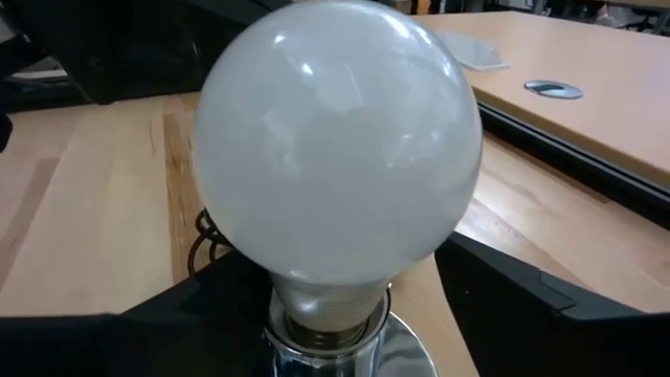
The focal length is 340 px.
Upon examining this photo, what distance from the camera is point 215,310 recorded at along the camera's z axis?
0.062m

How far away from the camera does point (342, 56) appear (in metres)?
0.061

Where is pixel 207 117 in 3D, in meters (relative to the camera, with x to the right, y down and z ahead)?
(-0.025, -0.014, 0.066)

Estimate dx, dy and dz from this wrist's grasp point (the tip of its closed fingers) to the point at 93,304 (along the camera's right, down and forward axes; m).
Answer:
(-0.145, 0.045, 0.080)

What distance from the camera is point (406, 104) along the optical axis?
0.061 meters

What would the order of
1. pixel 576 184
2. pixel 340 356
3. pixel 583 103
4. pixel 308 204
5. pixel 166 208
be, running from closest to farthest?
1. pixel 308 204
2. pixel 340 356
3. pixel 166 208
4. pixel 576 184
5. pixel 583 103

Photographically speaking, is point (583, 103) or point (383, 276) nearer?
point (383, 276)

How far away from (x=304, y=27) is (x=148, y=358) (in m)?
0.058

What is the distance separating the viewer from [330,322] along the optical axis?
0.312 feet

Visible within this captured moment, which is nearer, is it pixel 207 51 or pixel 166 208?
pixel 207 51

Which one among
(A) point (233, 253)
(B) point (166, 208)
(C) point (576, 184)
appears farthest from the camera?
(C) point (576, 184)

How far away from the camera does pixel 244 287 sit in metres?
0.076

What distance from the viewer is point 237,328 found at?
0.240 feet

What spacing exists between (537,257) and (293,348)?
0.616 feet

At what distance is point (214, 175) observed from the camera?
6.6cm

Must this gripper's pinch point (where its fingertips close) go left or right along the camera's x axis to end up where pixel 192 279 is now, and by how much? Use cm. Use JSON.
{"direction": "left", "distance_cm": 4.1}

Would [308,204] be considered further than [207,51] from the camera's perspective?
No

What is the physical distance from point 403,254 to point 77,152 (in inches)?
14.67

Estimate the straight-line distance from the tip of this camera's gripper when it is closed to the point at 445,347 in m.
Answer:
0.098

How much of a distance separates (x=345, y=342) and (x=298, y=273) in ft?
0.174

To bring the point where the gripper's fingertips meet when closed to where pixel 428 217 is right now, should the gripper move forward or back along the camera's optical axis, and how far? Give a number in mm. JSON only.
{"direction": "back", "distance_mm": 43}

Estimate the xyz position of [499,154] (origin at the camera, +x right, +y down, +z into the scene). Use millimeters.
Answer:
(164, -36, 341)

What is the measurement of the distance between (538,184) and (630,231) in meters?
0.072

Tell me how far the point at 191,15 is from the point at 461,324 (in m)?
0.116

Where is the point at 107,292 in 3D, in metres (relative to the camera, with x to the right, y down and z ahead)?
(-0.131, 0.059, 0.196)

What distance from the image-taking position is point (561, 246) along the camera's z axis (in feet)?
0.767

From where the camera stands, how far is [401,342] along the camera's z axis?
163mm
